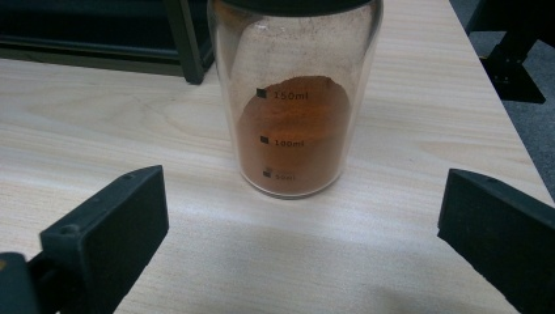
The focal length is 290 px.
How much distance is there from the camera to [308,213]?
161 mm

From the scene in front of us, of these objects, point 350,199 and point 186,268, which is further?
point 350,199

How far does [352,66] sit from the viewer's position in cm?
11.3

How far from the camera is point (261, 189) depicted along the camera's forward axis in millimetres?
167

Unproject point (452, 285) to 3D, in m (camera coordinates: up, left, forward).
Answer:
(-0.062, -0.083, 0.134)

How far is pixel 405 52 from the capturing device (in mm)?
278

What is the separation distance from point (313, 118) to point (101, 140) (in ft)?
0.531

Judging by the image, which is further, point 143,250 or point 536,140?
point 536,140

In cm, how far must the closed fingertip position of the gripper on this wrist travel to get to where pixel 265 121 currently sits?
3.0

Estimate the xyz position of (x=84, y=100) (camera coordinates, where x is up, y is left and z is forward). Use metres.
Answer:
(0.047, 0.160, 0.234)

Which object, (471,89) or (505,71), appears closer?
(471,89)

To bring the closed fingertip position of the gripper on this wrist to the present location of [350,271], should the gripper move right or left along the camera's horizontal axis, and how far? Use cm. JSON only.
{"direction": "right", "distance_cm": 2.7}

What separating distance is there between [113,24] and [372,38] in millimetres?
270

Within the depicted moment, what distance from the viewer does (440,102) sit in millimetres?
227

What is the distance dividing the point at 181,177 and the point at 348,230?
0.349 feet

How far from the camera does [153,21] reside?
0.277 meters

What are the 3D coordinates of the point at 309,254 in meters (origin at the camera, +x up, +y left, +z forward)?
(-0.050, -0.017, 0.146)

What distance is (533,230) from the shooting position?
0.065 meters

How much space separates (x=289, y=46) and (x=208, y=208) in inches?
4.07

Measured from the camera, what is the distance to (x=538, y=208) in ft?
0.223

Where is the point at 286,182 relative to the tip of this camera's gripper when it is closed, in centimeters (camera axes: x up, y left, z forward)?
(-0.8, 0.4, 4.3)

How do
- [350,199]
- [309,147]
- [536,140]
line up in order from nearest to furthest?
[309,147]
[350,199]
[536,140]

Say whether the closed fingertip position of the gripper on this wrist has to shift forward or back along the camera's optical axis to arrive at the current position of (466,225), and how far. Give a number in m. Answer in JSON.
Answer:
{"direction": "back", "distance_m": 0.030}

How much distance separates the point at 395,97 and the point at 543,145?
4.312 feet

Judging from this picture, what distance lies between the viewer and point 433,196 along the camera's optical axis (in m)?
0.168

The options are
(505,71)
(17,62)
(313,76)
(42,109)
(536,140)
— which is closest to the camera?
(313,76)

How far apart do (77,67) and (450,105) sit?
13.12 inches
